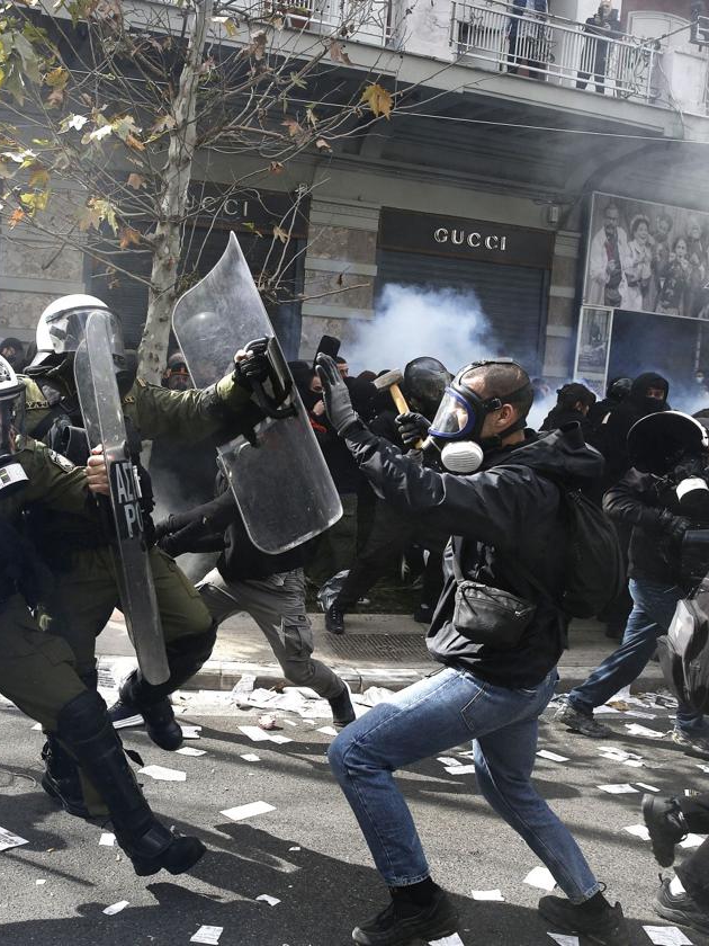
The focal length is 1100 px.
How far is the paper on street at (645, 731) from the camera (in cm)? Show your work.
Edge pixels: (624, 726), (667, 733)
True size ≈ 23.2 cm
Size in pixels = √((667 - 624)² + (733 - 726)²) = 44 px
Depth = focal length × true size / size in pixels = 1100 × 23.2 / 44 = 580.0 cm
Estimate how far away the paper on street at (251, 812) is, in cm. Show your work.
Edge pixels: (225, 817), (271, 805)
True size ≈ 18.8 cm
Size in pixels = √((271 - 225)² + (817 - 805)²) = 48 px
Depth = focal length × true size / size in pixels = 1100 × 18.8 / 48 = 430.8 cm
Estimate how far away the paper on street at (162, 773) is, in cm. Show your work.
Edge pixels: (140, 769), (185, 780)
True size ≈ 19.9 cm
Size in pixels = √((185 - 140)² + (780 - 769)²) = 46 px
Depth = focal length × true size / size in pixels = 1100 × 19.9 / 46 = 475.9 cm
